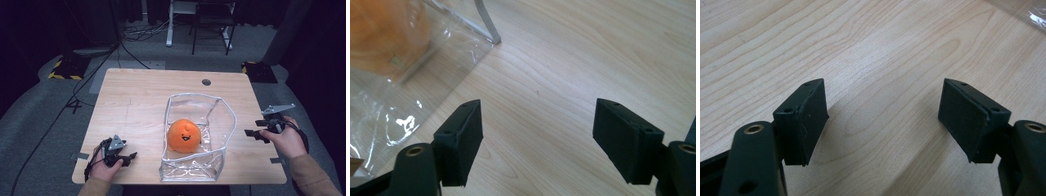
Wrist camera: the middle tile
Question: Tell me the distance from the viewpoint to the plush ball seen at column 387, row 37. Answer in a sentence.
Answer: It's about 18.8 centimeters away.

Question: Tell me the distance from the viewpoint to the surface at column 539, row 114. Answer in a sentence.
Answer: It's about 23.0 centimeters away.

Question: Tell me the distance from the viewpoint to the bag seen at column 411, row 101. Answer in a sentence.
Answer: It's about 24.0 centimeters away.

Question: Tell me the distance from the viewpoint to the surface at column 422, row 68. Answer in a sentence.
Answer: It's about 25.5 centimeters away.

Question: Tell me the distance from the viewpoint to the surface at column 590, row 187. Answer in a sentence.
Answer: It's about 20.2 centimeters away.

Question: Tell me the distance from the viewpoint to the surface at column 370, row 96. Answer in a sentence.
Answer: It's about 24.4 centimeters away.

